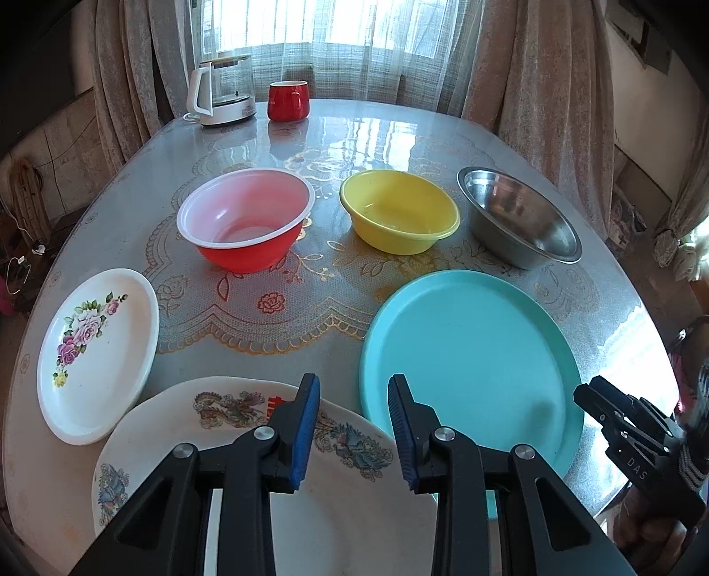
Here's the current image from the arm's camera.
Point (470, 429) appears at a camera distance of 0.159m.
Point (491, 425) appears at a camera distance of 0.162m.
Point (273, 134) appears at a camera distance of 0.405m.
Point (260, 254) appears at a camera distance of 0.183m.
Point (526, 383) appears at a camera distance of 0.182m.
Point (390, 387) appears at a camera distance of 0.110m.
